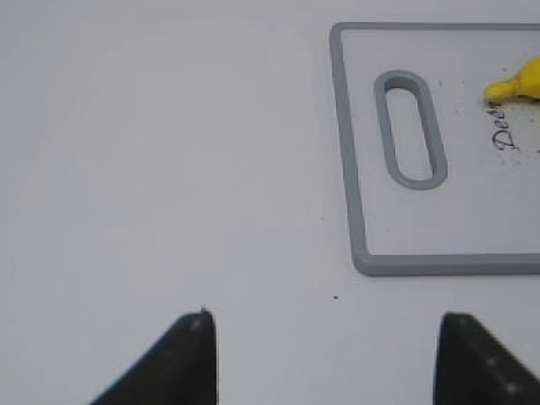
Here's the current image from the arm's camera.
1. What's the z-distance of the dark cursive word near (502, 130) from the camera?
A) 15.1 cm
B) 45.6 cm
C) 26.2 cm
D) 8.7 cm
B) 45.6 cm
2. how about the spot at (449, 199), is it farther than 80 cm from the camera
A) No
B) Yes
A) No
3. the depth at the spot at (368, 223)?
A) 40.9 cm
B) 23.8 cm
A) 40.9 cm
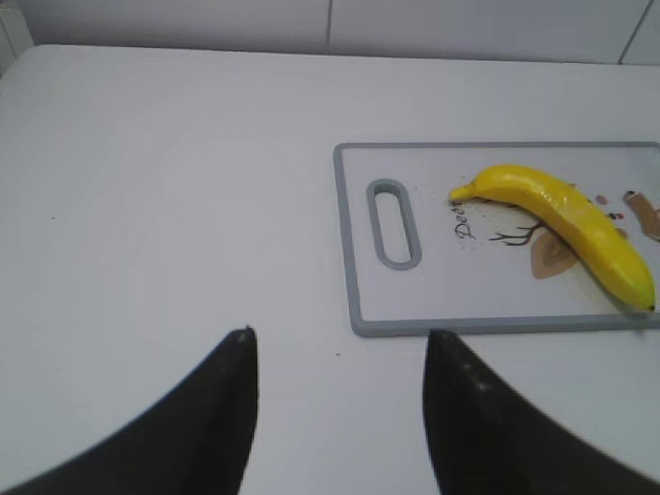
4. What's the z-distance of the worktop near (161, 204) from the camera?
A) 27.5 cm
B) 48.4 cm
B) 48.4 cm
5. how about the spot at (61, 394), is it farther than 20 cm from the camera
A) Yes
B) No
A) Yes
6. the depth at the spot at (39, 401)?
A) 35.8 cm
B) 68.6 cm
A) 35.8 cm
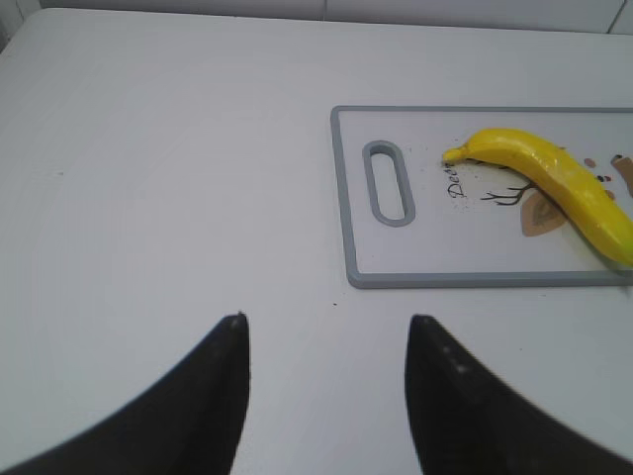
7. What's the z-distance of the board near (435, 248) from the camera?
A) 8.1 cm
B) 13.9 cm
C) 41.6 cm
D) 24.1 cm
C) 41.6 cm
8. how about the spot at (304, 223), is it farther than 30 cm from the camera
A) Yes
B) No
A) Yes
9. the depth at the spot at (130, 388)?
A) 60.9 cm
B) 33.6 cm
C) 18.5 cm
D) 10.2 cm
B) 33.6 cm
